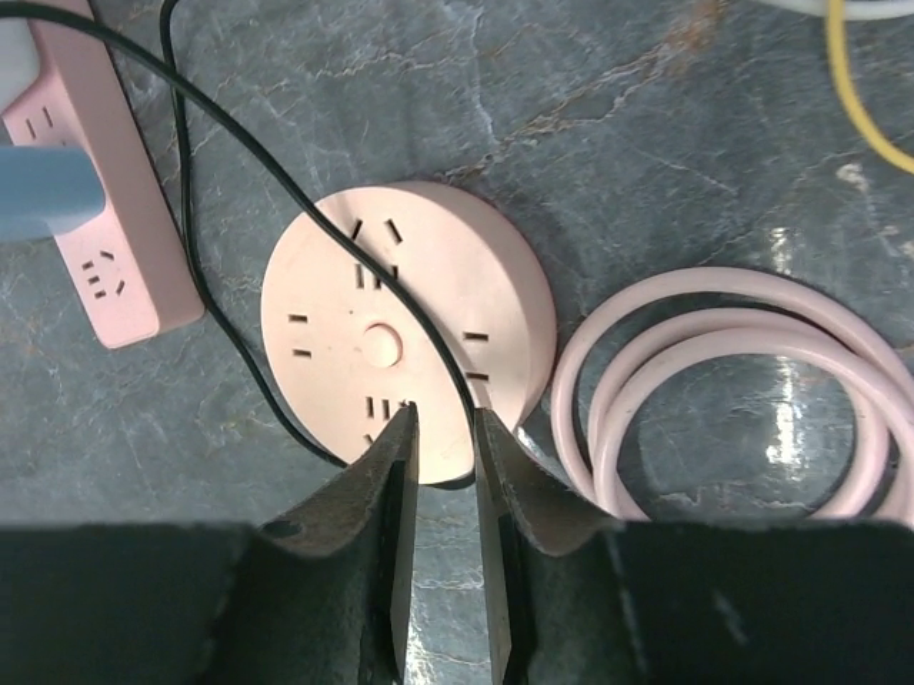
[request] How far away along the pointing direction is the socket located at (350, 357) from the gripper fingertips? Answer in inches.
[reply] 1.5 in from the fingertips.
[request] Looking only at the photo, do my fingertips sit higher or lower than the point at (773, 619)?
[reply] In the photo, the fingertips appear higher than the point at (773, 619).
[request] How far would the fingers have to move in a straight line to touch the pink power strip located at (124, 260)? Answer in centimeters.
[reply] Around 15.9 cm, I'd say.
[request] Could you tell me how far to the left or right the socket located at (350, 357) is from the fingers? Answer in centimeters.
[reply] From here, 3.3 cm left.
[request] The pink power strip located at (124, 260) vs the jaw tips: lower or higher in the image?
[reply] The pink power strip located at (124, 260) is higher in the image.
